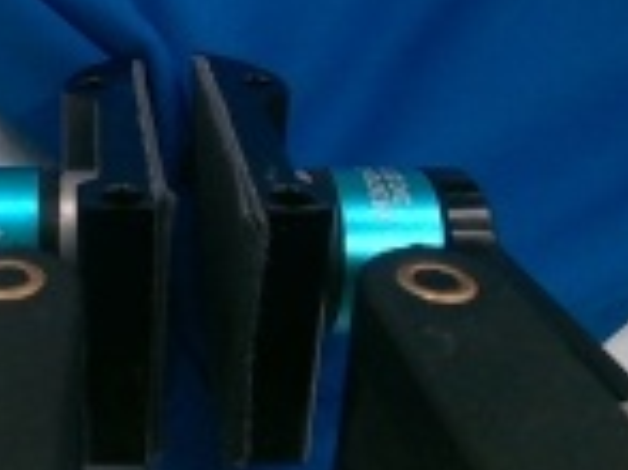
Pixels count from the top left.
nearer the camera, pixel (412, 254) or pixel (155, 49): pixel (412, 254)
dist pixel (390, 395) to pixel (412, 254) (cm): 1.4
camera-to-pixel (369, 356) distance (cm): 7.7
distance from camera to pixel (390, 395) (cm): 7.4
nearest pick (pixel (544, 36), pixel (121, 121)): pixel (121, 121)
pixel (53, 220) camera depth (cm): 8.4
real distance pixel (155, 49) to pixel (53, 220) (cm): 3.9
